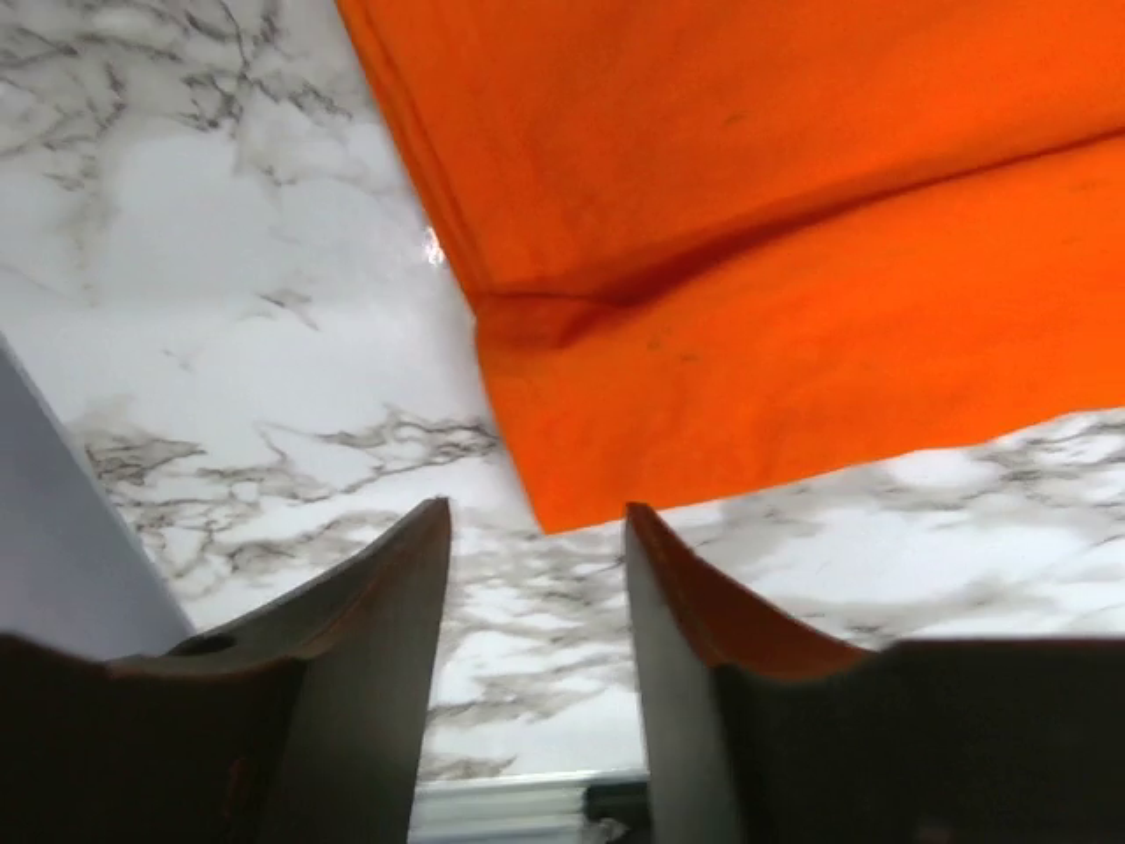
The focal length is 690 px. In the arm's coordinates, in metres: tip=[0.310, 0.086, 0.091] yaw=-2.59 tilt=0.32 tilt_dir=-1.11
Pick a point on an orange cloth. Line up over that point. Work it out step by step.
Orange cloth: pixel (767, 241)
Spot straight below the gripper: (538, 383)
Offset right in the picture ≈ 0.063 m
Offset up in the picture ≈ 0.039 m
Picture right, in the arm's axes = (cos(yaw), sin(yaw)) = (cos(-2.59), sin(-2.59)) = (-0.852, -0.524)
Picture up, in the arm's axes = (-sin(yaw), cos(yaw)) = (0.524, -0.852)
Move = offset right * picture right + offset up * picture up = 0.063 * (-0.852, -0.524) + 0.039 * (0.524, -0.852) = (-0.033, -0.066) m
Goal = tip + move = (0.310, 0.086) + (-0.033, -0.066) = (0.277, 0.020) m
Distance to move = sqrt((-0.033)^2 + (-0.066)^2) = 0.074 m
Lined up already (within 0.02 m)? 0.074 >= 0.02, so no
